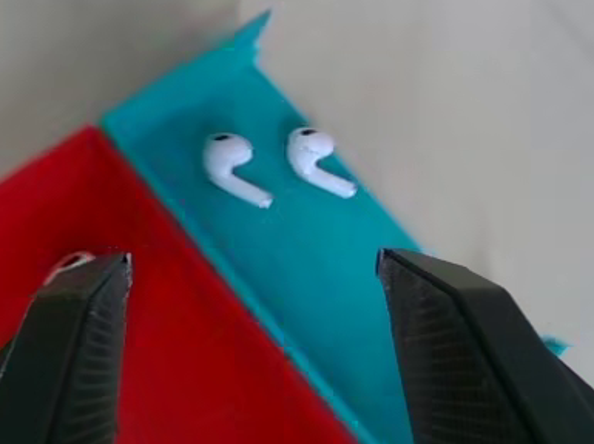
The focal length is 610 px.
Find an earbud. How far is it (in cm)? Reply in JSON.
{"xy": [226, 150], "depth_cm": 23.6}
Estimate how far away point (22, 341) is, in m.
0.070
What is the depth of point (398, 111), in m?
0.288
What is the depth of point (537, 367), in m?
0.065
